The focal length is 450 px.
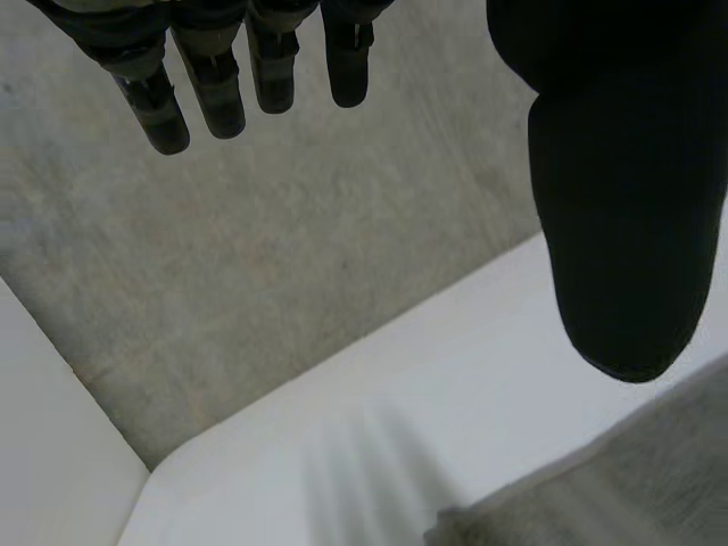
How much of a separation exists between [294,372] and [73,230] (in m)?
0.324

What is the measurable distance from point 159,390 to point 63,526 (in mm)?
192

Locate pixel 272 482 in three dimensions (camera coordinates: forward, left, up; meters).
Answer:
(0.435, 0.091, -0.202)

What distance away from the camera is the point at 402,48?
1.891 ft

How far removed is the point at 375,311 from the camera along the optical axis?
621mm

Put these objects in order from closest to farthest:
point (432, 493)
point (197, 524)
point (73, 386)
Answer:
point (432, 493) < point (197, 524) < point (73, 386)

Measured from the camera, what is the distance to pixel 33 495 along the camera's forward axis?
0.395 meters

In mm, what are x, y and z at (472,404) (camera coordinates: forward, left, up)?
(414, -100, -119)

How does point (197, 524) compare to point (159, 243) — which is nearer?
point (197, 524)

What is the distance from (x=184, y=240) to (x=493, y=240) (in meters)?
0.418

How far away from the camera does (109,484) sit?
49.3 cm

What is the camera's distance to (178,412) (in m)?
0.587

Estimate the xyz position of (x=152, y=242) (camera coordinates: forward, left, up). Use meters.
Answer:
(0.552, 0.263, 0.042)

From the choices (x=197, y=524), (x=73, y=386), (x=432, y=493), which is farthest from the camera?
(x=73, y=386)

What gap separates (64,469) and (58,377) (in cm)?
12.0

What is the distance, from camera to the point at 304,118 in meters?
0.565

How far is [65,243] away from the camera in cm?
53.2

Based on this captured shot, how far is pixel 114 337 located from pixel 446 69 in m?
0.552

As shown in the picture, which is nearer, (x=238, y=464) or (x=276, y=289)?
(x=238, y=464)

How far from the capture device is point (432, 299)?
24.34 inches

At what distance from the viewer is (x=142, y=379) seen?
573mm

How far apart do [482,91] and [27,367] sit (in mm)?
645

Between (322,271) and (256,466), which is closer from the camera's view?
(256,466)
